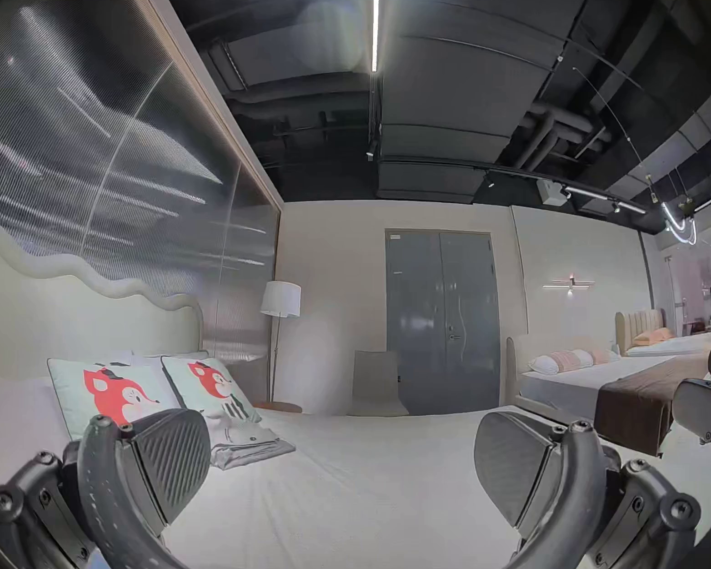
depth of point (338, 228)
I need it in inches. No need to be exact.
about 128 in
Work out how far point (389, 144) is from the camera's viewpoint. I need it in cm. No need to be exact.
about 233 cm
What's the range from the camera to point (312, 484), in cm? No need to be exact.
about 58 cm
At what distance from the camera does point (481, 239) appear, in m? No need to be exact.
about 3.17 m
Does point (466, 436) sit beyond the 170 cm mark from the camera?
no
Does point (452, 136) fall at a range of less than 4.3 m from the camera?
yes
